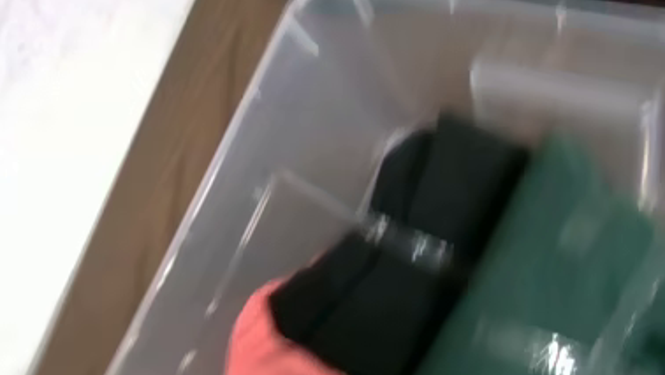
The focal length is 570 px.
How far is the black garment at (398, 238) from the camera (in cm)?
30.6
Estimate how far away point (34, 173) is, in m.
0.446
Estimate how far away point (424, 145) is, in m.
0.329
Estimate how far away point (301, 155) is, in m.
0.331
